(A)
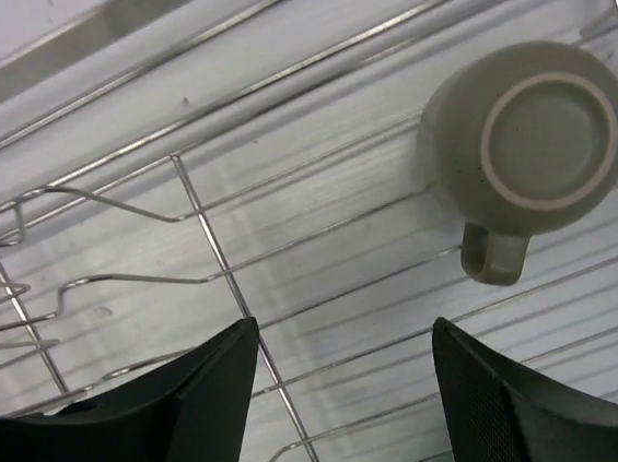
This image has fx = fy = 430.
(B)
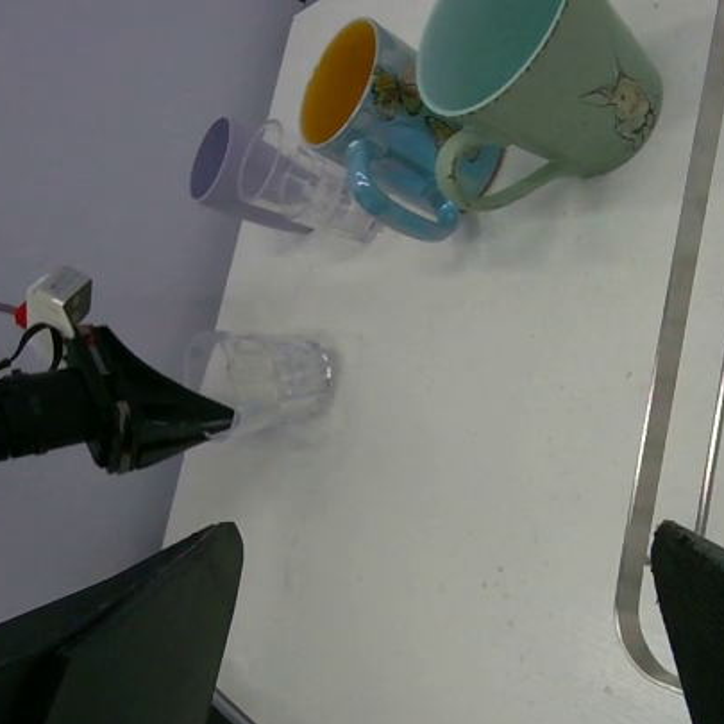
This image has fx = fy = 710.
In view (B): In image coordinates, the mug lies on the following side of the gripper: right.
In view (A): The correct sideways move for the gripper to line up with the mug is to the right.
